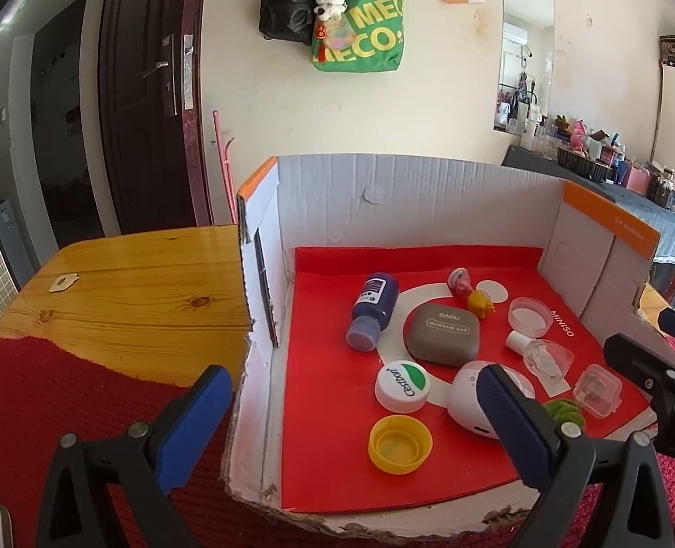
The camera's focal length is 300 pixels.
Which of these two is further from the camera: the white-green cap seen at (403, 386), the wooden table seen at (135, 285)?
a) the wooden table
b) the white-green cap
a) the wooden table
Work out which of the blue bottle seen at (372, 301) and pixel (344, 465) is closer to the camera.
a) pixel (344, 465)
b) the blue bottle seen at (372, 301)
a) pixel (344, 465)
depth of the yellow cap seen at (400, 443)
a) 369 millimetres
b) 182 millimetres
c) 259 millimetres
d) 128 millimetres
d) 128 millimetres
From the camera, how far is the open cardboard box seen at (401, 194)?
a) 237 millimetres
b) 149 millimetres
a) 237 millimetres
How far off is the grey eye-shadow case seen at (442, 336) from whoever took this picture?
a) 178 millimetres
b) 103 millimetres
a) 178 millimetres
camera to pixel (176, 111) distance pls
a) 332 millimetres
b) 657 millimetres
b) 657 millimetres
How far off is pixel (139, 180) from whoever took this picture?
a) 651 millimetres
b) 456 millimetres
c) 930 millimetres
c) 930 millimetres
